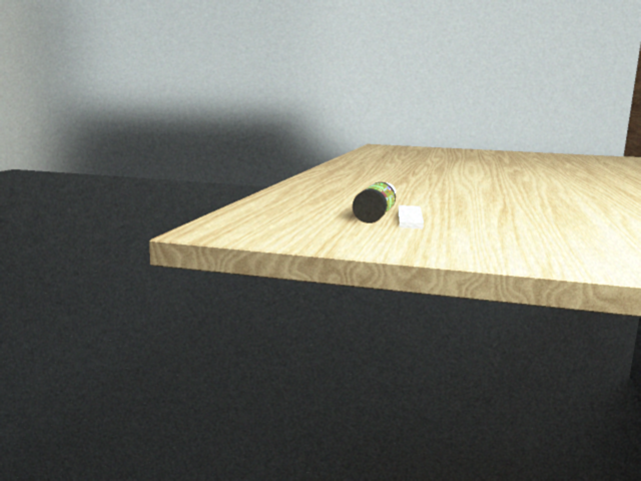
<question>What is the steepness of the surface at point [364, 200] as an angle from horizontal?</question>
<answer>90 deg.</answer>
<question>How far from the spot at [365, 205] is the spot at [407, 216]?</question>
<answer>58 mm.</answer>
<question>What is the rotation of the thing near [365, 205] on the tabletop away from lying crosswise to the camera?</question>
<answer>73 deg.</answer>
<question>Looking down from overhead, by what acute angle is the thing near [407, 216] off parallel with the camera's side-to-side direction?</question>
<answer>83 deg.</answer>
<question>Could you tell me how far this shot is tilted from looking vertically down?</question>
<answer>76 deg.</answer>
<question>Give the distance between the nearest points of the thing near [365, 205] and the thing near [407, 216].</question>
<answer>8 mm.</answer>
